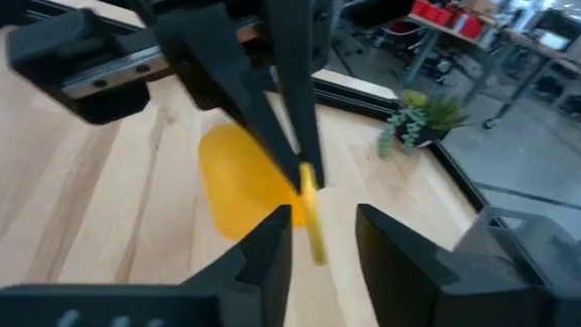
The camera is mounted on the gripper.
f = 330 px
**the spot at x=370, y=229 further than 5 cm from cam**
yes

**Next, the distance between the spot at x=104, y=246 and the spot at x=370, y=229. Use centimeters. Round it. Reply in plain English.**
Measured point to point, the spot at x=104, y=246 and the spot at x=370, y=229 are 25 cm apart.

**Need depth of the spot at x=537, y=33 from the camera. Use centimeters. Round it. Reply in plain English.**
Along the camera's viewing axis, the spot at x=537, y=33 is 294 cm out.

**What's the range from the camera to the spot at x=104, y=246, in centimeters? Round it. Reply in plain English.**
The estimated depth of the spot at x=104, y=246 from the camera is 27 cm.

